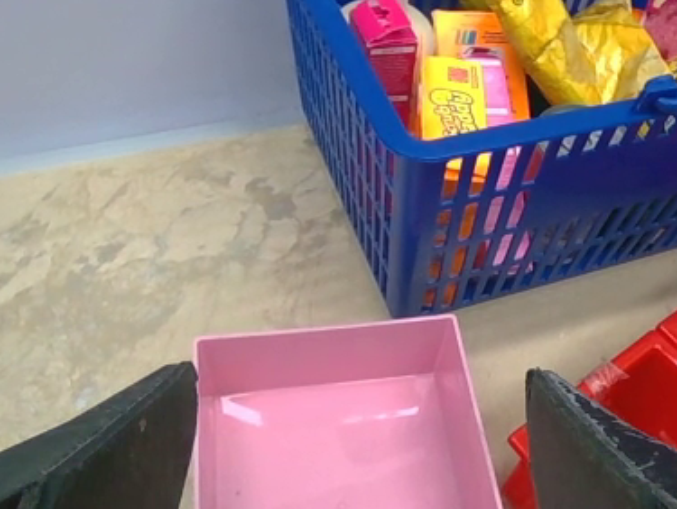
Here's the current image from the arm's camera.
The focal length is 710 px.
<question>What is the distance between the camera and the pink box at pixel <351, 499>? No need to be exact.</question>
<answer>0.41 metres.</answer>
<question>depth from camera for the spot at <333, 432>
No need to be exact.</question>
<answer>0.43 metres.</answer>
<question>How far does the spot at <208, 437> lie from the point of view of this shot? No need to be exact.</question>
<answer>0.41 metres.</answer>
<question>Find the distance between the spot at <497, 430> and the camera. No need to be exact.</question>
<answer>0.44 metres.</answer>
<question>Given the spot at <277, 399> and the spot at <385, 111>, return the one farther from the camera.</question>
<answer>The spot at <277, 399>.</answer>
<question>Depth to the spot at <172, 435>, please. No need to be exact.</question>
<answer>0.13 metres.</answer>
